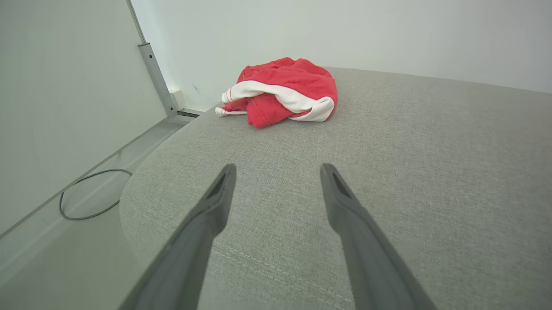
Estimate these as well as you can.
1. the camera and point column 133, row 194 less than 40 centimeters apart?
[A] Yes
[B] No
A
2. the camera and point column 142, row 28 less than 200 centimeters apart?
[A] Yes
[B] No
A
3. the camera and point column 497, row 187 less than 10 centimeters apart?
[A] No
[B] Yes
A
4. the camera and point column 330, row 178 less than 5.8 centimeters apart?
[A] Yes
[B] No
B
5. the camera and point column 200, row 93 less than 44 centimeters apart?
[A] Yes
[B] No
B
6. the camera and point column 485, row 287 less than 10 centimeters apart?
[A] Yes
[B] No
B
